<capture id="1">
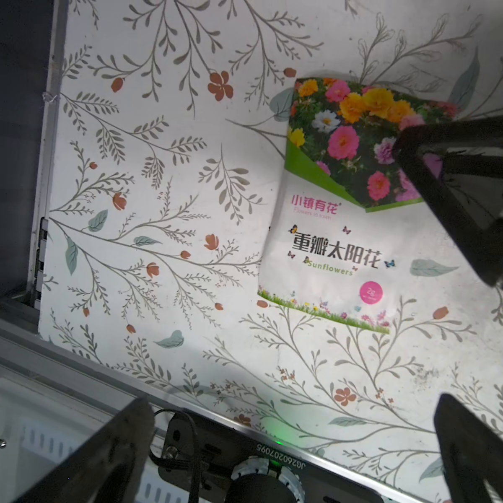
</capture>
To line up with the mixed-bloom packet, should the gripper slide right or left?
right
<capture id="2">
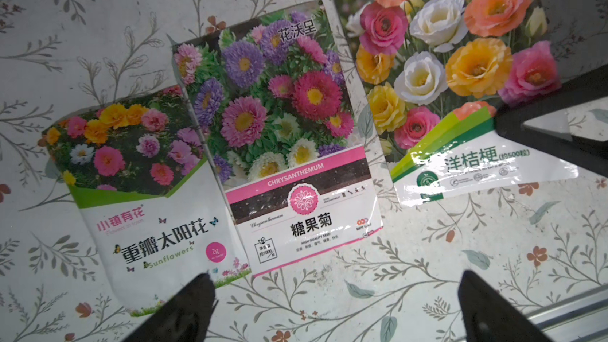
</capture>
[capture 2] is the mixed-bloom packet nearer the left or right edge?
left
